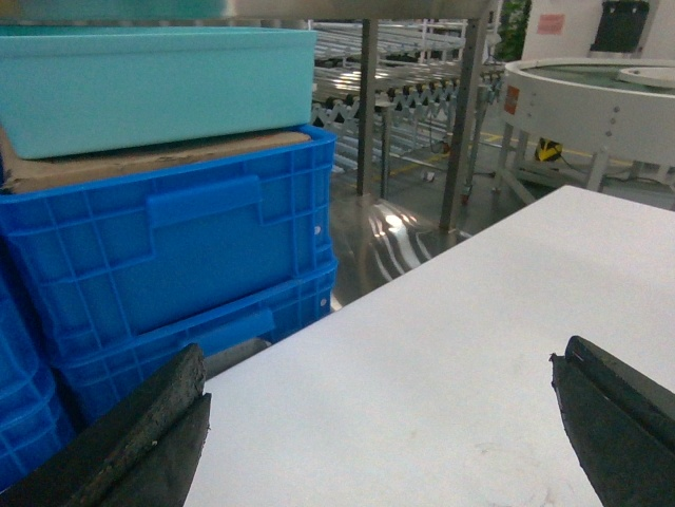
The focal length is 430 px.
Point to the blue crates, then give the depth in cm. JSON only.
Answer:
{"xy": [180, 255], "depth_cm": 40.5}

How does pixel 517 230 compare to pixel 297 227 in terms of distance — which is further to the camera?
pixel 517 230

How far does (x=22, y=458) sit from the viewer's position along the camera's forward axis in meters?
0.35

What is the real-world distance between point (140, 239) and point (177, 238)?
3.2 cm

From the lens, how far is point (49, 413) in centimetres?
35.0

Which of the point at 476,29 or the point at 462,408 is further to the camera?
the point at 476,29

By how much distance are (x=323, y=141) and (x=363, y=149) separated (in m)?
1.03

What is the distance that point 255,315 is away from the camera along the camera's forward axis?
0.47 meters

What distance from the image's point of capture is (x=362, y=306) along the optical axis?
0.54 metres

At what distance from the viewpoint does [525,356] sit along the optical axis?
45.9cm

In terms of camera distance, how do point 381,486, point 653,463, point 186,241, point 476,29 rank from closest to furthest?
point 653,463 < point 381,486 < point 186,241 < point 476,29

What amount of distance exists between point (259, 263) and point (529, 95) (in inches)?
71.27

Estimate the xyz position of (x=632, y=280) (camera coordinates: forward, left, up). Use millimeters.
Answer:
(594, -401, -24)

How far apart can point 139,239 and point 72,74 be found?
0.15 metres

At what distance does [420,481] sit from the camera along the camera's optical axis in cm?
33.3

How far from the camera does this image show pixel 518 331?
0.50 metres

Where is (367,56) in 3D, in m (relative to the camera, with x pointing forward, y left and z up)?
(1.328, -0.066, 0.647)

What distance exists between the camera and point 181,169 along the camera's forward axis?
0.37 meters
